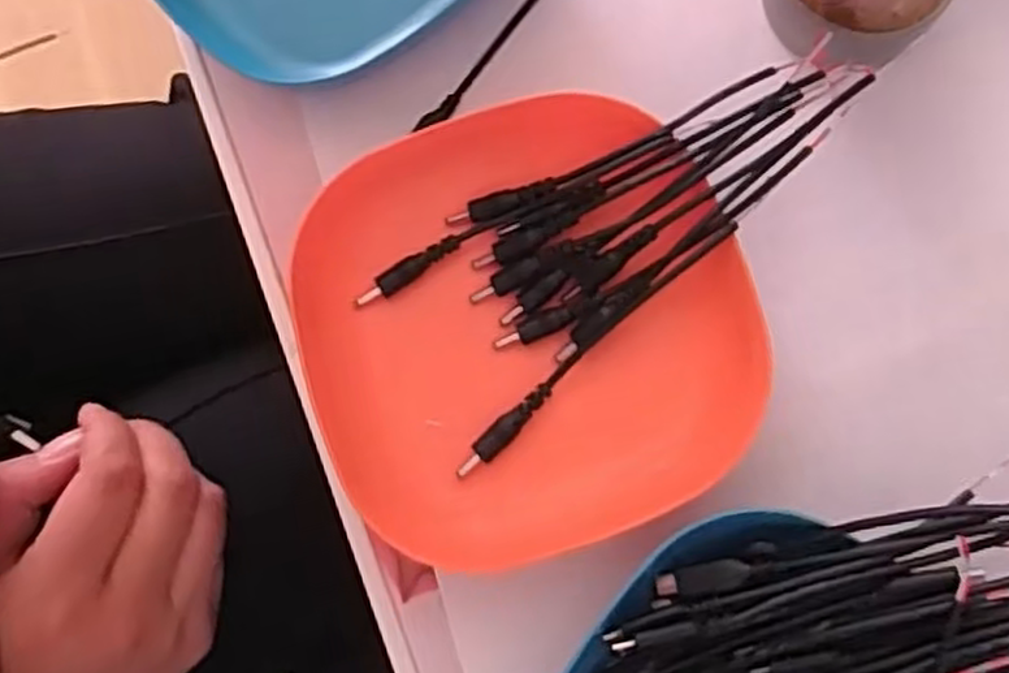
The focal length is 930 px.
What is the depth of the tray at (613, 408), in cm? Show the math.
Endpoints: (311, 409), (746, 263)
Real span: about 14.9 cm
Span in pixels = sqrt((746 - 311)^2 + (409 - 263)^2) = 459 px
Depth = focal length * real span / span in pixels = 930 * 14.9 / 459 = 30.2 cm
